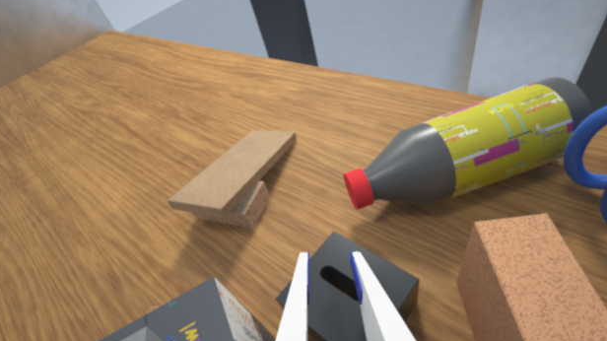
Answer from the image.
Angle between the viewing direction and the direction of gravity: 48 deg
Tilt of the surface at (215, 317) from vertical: 90 deg
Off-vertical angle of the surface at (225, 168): 76 deg
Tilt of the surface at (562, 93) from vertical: 77 deg
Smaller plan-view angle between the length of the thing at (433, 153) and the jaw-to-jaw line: 15 deg
